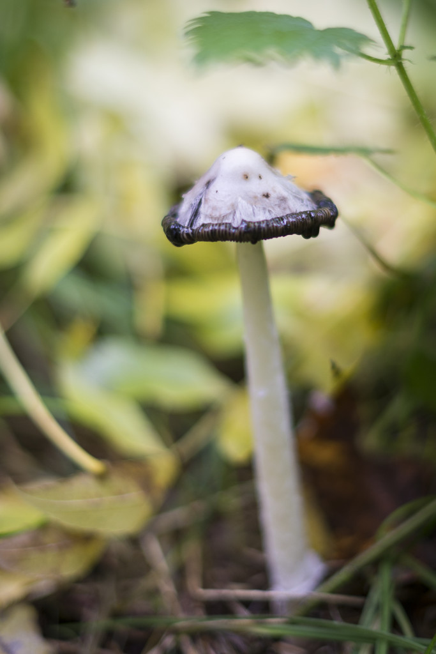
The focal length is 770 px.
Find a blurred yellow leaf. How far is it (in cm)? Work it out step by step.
Location: (92, 502)
Edges: (20, 492), (152, 509)
Apparent span = √((152 - 20)² + (509 - 492)²) = 133 px
Physical span ≈ 4.7 cm
Depth = focal length × physical span / apparent span = 770 × 4.7 / 133 = 27.2 cm
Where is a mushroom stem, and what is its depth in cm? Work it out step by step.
Location: (273, 435)
Edges: (247, 244), (297, 594)
Apparent span = √((297 - 247)² + (594 - 244)²) = 354 px
Physical span ≈ 11.7 cm
Depth = focal length × physical span / apparent span = 770 × 11.7 / 354 = 25.4 cm
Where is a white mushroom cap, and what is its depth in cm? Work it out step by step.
Location: (241, 193)
Edges: (184, 198), (306, 193)
Apparent span = √((306 - 184)² + (198 - 193)²) = 122 px
Physical span ≈ 3.4 cm
Depth = focal length × physical span / apparent span = 770 × 3.4 / 122 = 21.5 cm
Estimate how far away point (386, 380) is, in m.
0.351
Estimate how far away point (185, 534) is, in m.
0.321
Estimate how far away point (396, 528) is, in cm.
27.5
